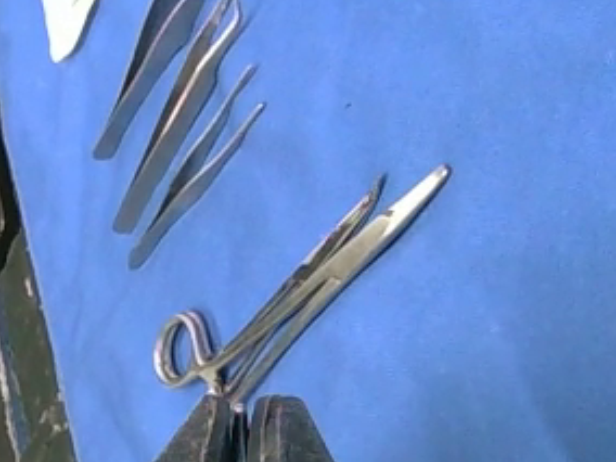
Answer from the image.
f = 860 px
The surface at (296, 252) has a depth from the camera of 25 cm.
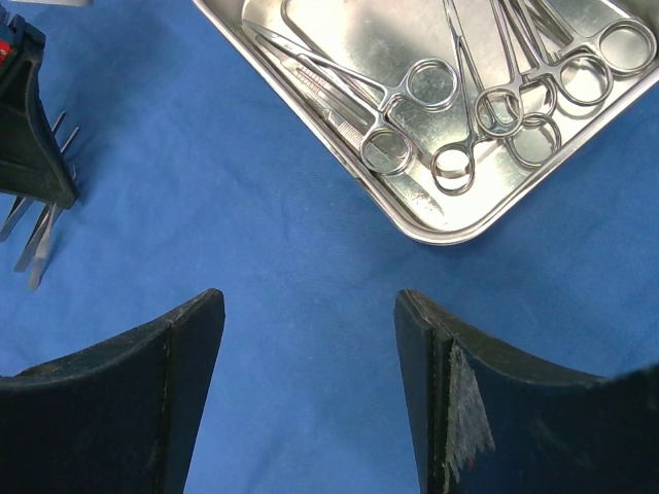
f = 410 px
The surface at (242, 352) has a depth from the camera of 27 cm.
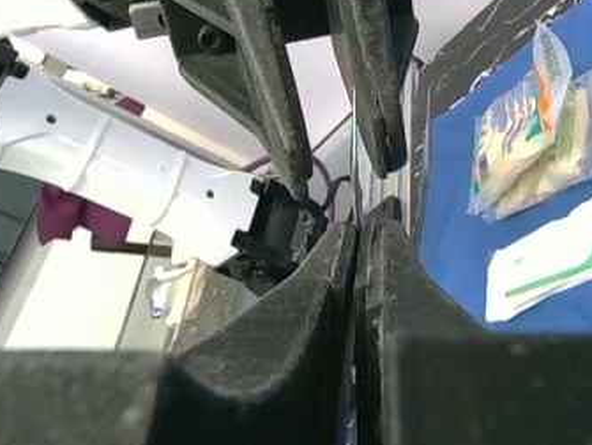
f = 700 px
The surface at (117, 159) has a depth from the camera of 51 cm.
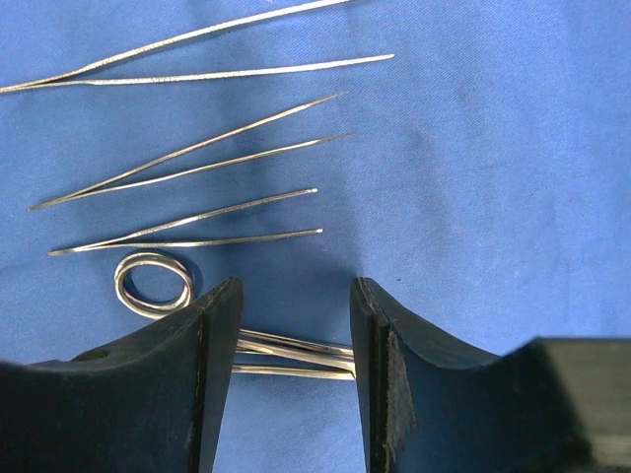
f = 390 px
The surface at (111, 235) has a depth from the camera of 15 cm.
